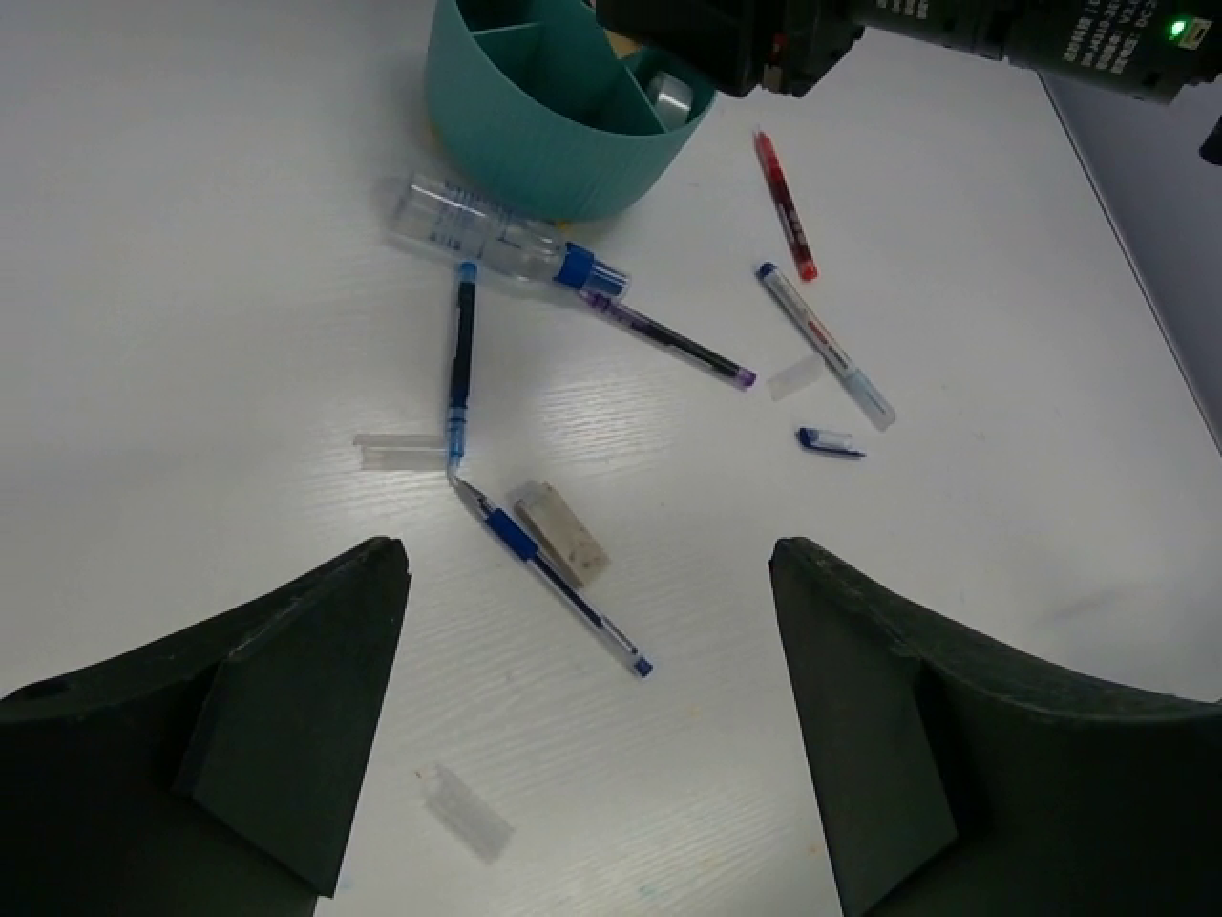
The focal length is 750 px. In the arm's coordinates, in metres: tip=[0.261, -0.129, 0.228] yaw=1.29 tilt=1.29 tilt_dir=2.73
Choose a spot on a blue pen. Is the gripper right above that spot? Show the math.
Blue pen: at (499, 520)
Where the gripper would land: (420, 667)
Error right in the image: about 0.032 m
Error up in the image: about 0.071 m
Image right, in the arm's axes = (cos(yaw), sin(yaw)) = (cos(1.29), sin(1.29)) = (0.277, 0.961)
Image up, in the arm's axes = (-sin(yaw), cos(yaw)) = (-0.961, 0.277)
Move = error right * image right + error up * image up = 0.032 * (0.277, 0.961) + 0.071 * (-0.961, 0.277) = (-0.059, 0.050) m
New position = tip + move = (0.261, -0.129) + (-0.059, 0.050) = (0.202, -0.079) m
Distance to move = sqrt((-0.059)^2 + 0.050^2) = 0.077 m
Lined up (within 0.02 m)? 0.077 >= 0.02, so no
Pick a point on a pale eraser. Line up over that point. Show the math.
Pale eraser: at (541, 507)
Where the gripper would land: (420, 667)
Error right in the image: about 0.052 m
Error up in the image: about 0.080 m
Image right, in the arm's axes = (cos(yaw), sin(yaw)) = (cos(1.29), sin(1.29)) = (0.277, 0.961)
Image up, in the arm's axes = (-sin(yaw), cos(yaw)) = (-0.961, 0.277)
Move = error right * image right + error up * image up = 0.052 * (0.277, 0.961) + 0.080 * (-0.961, 0.277) = (-0.062, 0.072) m
New position = tip + move = (0.261, -0.129) + (-0.062, 0.072) = (0.199, -0.057) m
Distance to move = sqrt((-0.062)^2 + 0.072^2) = 0.095 m
Lined up already (within 0.02 m)? 0.095 >= 0.02, so no
